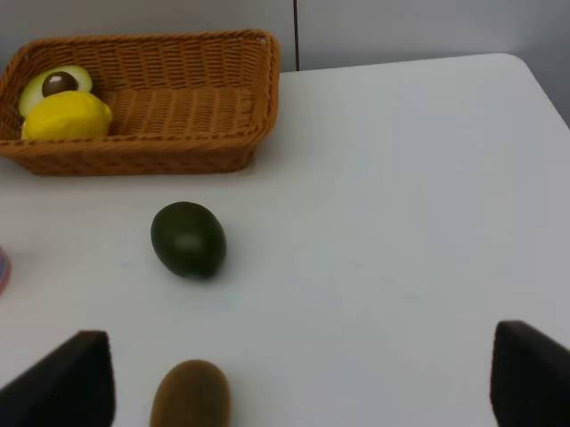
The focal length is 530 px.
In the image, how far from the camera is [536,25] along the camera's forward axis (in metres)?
0.681

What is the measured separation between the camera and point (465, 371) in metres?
0.397

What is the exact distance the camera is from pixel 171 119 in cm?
62.8

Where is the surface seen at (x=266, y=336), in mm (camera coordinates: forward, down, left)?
(424, 94, 13)

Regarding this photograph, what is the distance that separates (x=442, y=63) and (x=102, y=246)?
46.6cm

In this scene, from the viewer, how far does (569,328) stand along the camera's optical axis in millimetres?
417

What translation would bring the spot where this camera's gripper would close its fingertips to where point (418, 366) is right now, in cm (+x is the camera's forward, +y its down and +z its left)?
(28.2, 8.0, -9.5)

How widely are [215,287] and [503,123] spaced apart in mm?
367

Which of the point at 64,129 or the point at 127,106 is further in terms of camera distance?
the point at 127,106

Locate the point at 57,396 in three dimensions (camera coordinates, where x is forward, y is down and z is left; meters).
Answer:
(0.094, 0.031, 0.039)

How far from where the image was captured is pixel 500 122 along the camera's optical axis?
23.44 inches

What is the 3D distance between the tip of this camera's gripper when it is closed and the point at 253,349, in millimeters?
307

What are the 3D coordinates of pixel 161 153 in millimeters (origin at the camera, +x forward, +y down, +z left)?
(518, -62, 117)

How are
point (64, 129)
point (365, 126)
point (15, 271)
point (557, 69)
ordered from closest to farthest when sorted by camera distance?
point (15, 271) → point (64, 129) → point (365, 126) → point (557, 69)

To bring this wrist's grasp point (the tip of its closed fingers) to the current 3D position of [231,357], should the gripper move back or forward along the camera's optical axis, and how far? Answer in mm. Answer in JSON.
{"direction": "forward", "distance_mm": 294}

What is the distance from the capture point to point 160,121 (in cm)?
62.7

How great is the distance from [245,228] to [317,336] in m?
0.134

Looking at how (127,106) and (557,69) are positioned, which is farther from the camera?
(557,69)

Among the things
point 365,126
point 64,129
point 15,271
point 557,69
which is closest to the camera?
point 15,271

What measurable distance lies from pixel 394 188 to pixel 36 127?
0.358 m

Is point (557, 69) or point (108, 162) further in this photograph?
point (557, 69)

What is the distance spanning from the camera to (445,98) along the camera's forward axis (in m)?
0.632

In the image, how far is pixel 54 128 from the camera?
1.744ft

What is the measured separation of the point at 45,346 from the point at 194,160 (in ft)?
0.705

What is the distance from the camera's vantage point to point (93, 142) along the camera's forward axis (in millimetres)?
499

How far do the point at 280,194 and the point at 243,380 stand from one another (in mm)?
199

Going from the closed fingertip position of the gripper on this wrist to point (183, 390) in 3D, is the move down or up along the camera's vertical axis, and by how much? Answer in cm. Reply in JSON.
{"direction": "down", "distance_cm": 8.3}
